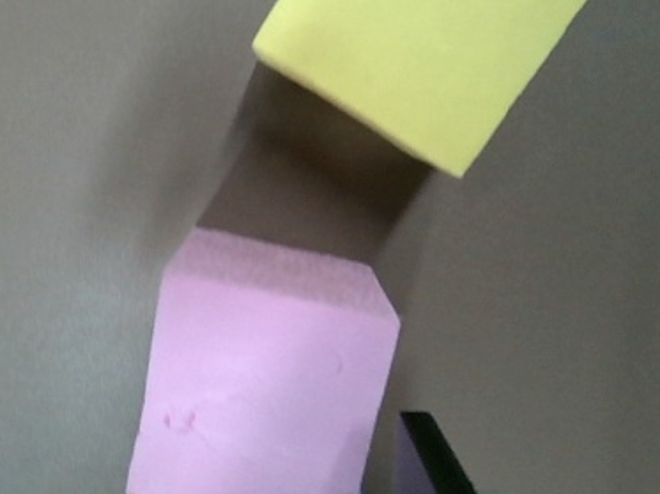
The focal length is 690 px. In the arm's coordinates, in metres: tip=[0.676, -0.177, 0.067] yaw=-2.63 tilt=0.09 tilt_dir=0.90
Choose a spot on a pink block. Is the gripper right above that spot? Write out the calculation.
Pink block: at (273, 335)
Where the gripper would land: (200, 425)
Error right in the picture ≈ 0.018 m
Error up in the picture ≈ 0.024 m
Picture right, in the arm's axes = (cos(yaw), sin(yaw)) = (cos(-2.63), sin(-2.63)) = (-0.872, -0.490)
Picture up, in the arm's axes = (-sin(yaw), cos(yaw)) = (0.490, -0.872)
Move = error right · picture right + error up · picture up = 0.018 · (-0.872, -0.490) + 0.024 · (0.490, -0.872) = (-0.004, -0.030) m
New position = tip + move = (0.676, -0.177) + (-0.004, -0.030) = (0.672, -0.207) m
Length of the move = √((-0.004)² + (-0.030)²) = 0.030 m
Lined up (within 0.02 m)? 0.030 ≥ 0.02, so no
